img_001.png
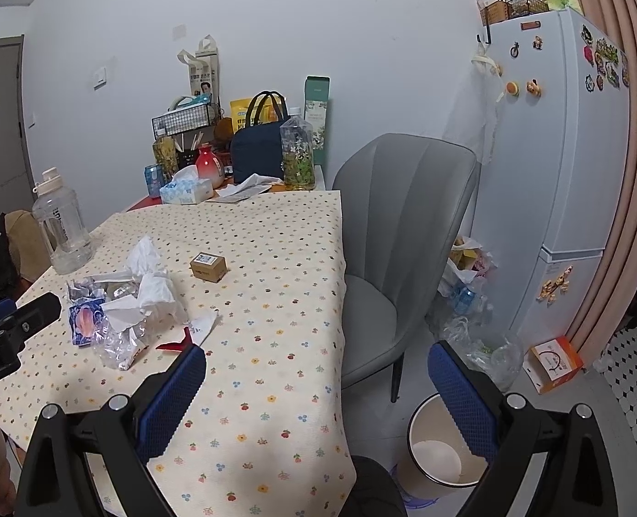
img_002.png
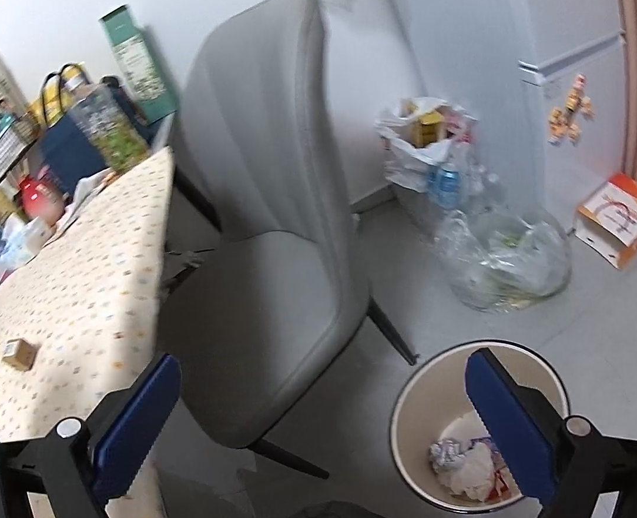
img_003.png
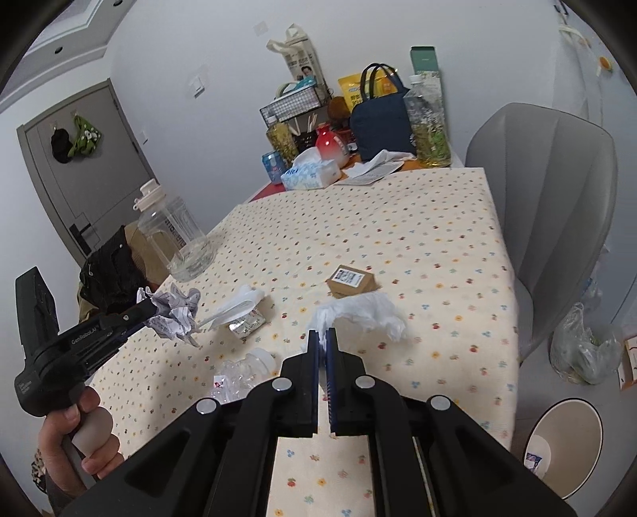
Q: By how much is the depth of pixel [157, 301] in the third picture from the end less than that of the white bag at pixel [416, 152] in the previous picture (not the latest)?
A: 62.0 centimeters
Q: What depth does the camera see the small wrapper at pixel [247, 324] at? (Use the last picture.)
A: 28.0 centimeters
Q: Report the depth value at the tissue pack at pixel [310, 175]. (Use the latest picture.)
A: 56.8 centimeters
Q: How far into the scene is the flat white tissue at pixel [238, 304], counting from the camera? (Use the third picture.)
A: 27.0 centimeters
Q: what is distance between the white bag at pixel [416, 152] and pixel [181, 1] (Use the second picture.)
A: 78.0 centimeters
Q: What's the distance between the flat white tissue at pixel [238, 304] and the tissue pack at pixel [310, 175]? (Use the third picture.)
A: 41.4 centimeters
